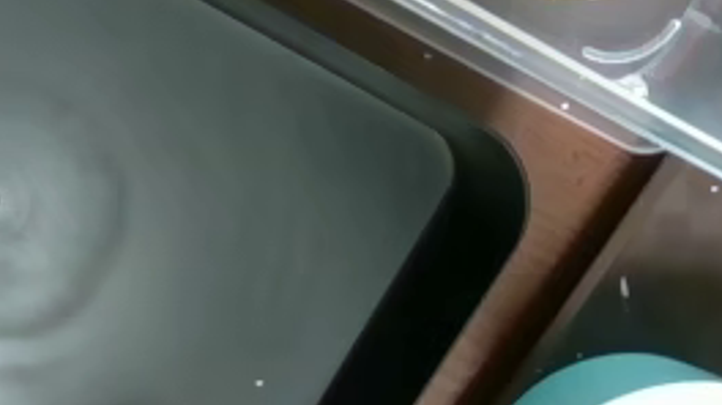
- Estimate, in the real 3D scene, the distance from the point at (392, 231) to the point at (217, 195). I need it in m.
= 0.057
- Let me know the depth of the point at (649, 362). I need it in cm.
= 29.8
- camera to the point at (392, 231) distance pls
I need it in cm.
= 28.5
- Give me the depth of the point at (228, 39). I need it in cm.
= 26.0
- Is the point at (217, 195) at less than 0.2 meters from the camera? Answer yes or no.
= No
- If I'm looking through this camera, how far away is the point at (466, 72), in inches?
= 10.9
